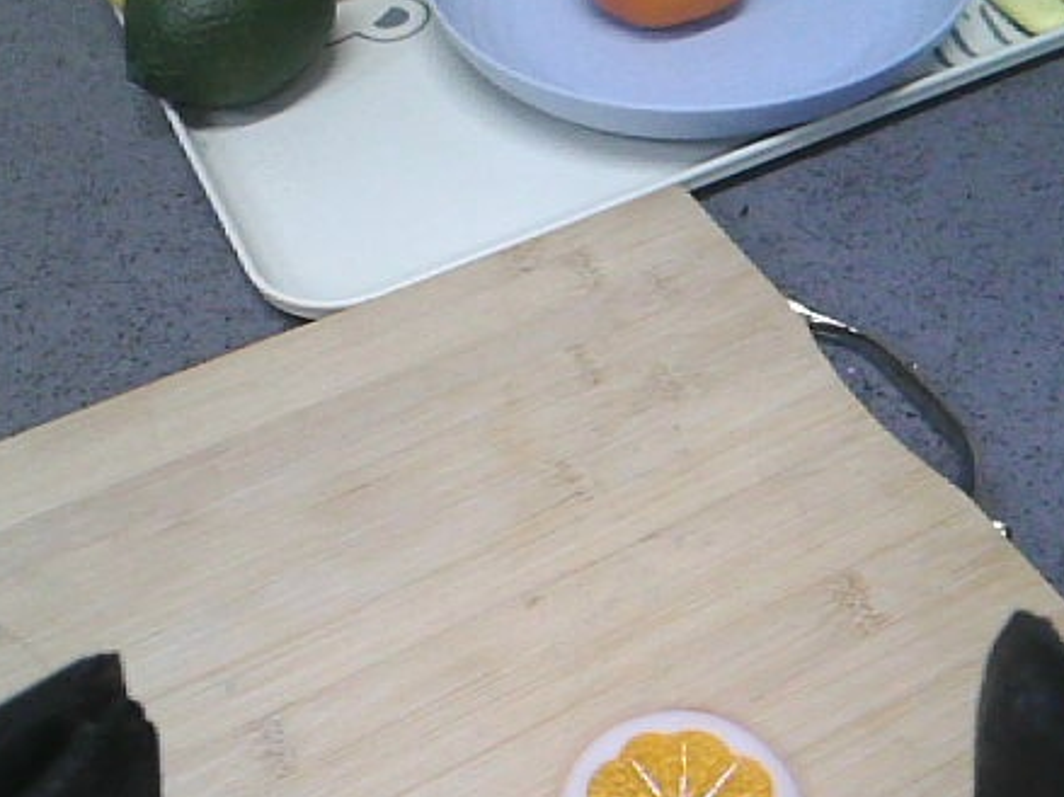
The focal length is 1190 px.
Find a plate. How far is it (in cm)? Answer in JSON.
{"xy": [817, 37], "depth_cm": 49.4}
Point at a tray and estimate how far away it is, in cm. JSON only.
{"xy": [396, 170], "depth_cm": 45.6}
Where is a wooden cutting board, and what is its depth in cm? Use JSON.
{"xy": [553, 492], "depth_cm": 34.4}
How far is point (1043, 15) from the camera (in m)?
0.486
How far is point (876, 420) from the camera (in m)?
0.354
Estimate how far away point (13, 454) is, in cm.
36.1
